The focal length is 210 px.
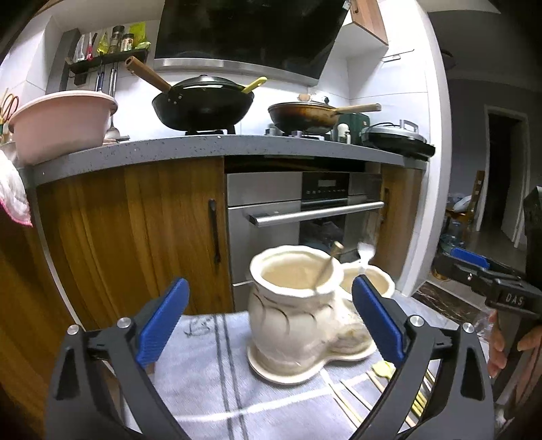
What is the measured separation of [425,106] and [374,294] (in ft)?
3.972

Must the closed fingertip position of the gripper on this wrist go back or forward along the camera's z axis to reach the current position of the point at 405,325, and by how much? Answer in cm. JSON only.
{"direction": "back", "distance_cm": 6.8}

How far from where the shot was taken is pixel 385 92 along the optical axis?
0.944 m

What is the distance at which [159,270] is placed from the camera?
1.394 ft

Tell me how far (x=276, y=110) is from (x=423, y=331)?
874mm

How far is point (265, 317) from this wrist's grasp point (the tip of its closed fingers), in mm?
64

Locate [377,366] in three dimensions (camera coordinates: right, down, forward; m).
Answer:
(0.147, 0.195, 0.202)

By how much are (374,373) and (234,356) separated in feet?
0.632

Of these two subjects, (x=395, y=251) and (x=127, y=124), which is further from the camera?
(x=395, y=251)

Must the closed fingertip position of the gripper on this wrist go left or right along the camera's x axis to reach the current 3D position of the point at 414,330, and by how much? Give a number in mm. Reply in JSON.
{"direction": "right", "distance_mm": 56}

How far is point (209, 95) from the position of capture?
1.615 feet

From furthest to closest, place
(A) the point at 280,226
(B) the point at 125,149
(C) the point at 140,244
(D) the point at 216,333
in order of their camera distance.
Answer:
(A) the point at 280,226
(C) the point at 140,244
(B) the point at 125,149
(D) the point at 216,333

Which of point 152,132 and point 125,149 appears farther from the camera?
point 152,132

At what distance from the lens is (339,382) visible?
19.3 centimetres

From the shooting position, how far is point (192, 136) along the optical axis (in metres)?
0.357

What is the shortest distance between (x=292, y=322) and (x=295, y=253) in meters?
0.080

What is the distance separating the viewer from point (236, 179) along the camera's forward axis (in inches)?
17.95

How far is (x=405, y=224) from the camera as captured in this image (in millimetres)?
912

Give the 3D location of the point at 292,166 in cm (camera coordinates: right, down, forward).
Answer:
(6.7, -15.5, 56.6)

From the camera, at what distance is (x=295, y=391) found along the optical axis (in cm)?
18.8

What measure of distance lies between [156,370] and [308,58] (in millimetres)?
1326

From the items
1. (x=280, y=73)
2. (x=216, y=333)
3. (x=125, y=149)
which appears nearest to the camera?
(x=216, y=333)

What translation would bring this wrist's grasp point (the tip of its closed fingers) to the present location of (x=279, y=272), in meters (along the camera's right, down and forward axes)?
(0.012, 0.018, 0.085)

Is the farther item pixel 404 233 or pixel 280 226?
pixel 404 233

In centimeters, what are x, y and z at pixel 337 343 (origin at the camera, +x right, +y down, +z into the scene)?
(7.7, 13.5, 19.5)

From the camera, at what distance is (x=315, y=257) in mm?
213

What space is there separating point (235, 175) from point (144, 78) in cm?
33.6
